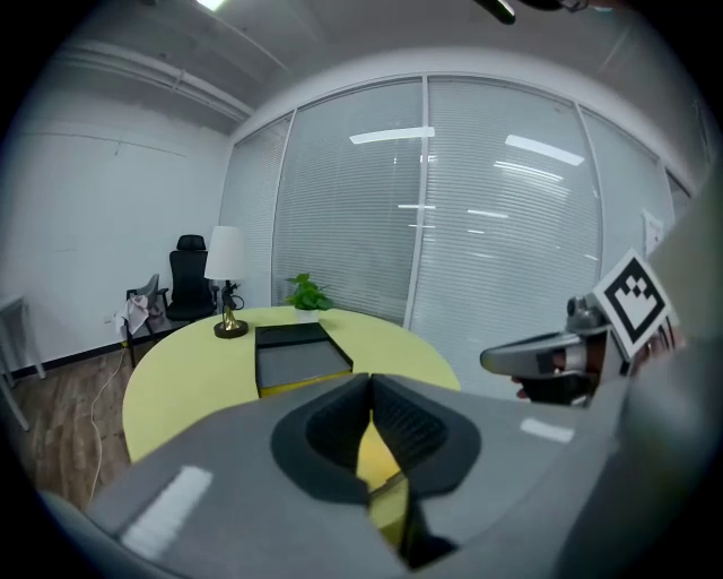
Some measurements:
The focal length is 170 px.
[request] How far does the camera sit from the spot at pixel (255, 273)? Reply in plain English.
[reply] Approximately 1362 millimetres.
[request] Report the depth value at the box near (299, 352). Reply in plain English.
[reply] 397 millimetres, roughly.
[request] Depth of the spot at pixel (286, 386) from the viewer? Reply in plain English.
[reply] I'd say 281 millimetres.
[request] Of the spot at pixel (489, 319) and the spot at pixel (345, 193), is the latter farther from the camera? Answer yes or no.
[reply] Yes.
